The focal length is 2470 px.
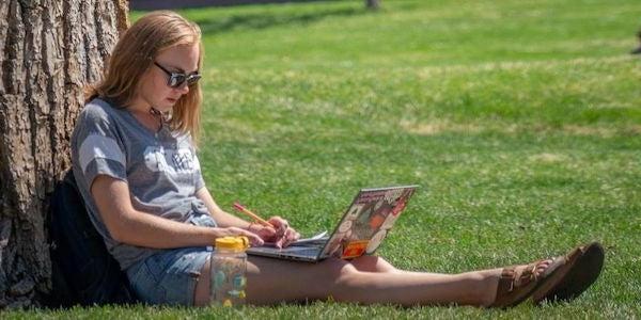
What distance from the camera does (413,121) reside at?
2495 cm

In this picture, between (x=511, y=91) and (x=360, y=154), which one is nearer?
(x=360, y=154)

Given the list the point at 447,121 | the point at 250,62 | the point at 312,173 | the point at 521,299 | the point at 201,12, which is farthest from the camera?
the point at 201,12

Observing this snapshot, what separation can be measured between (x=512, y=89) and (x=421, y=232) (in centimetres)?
1303

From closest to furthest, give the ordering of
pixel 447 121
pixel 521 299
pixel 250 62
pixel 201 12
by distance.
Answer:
pixel 521 299 < pixel 447 121 < pixel 250 62 < pixel 201 12

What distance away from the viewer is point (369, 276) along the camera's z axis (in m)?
9.14

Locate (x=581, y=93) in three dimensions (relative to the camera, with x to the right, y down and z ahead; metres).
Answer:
(2.80, -0.72, 26.53)

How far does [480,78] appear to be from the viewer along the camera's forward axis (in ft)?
92.2

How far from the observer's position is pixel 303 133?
23.3 meters

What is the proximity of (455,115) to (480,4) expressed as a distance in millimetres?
32583

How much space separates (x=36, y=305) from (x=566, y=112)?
16338 mm

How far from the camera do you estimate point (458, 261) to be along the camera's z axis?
473 inches

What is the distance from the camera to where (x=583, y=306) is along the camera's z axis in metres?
9.42

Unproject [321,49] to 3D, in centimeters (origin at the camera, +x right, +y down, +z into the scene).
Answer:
(1, -189, 4232)

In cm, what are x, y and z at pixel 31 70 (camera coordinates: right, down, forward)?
(-110, -34, 942)

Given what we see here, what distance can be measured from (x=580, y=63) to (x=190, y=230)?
821 inches

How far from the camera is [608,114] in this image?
2503 centimetres

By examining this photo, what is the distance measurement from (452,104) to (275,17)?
3023cm

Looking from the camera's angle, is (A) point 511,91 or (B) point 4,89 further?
(A) point 511,91

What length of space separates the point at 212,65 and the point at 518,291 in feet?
86.6

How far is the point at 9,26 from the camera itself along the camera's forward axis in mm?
9315

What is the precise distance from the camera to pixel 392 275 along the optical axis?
9194 mm

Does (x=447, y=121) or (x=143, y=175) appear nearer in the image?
(x=143, y=175)
